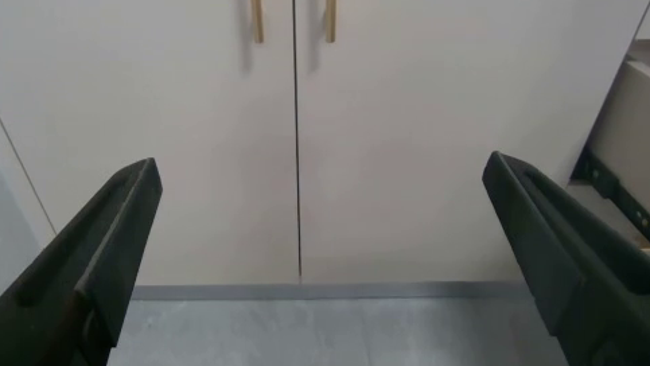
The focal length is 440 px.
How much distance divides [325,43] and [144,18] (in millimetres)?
210

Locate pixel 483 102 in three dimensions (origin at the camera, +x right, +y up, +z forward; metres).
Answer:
(0.203, 0.103, 0.579)

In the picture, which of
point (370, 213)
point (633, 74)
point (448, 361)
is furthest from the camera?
point (448, 361)

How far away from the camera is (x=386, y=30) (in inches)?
20.24

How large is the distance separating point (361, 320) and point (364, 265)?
5.41 inches

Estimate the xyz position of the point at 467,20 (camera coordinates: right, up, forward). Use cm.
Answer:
(16.3, 18.6, 51.4)

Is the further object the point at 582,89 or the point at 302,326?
the point at 302,326

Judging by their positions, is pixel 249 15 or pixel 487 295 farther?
pixel 487 295

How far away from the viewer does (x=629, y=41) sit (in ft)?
1.769

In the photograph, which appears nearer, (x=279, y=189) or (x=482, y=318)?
(x=279, y=189)

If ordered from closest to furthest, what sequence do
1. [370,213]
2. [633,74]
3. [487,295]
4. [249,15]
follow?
[249,15], [633,74], [370,213], [487,295]

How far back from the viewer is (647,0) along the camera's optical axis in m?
0.513

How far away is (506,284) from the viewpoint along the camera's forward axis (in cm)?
87.0

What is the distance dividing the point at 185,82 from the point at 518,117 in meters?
0.436

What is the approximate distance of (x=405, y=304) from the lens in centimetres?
85.7

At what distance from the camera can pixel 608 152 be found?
1.990 ft

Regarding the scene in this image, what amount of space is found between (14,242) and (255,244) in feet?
1.203

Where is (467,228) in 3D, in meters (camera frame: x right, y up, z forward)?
(0.227, -0.073, 0.715)

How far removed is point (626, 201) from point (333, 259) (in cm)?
41.9

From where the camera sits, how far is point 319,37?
1.688ft

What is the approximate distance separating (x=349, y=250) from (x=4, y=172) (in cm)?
54.0

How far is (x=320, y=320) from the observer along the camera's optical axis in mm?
823

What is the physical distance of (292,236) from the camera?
70.5 centimetres
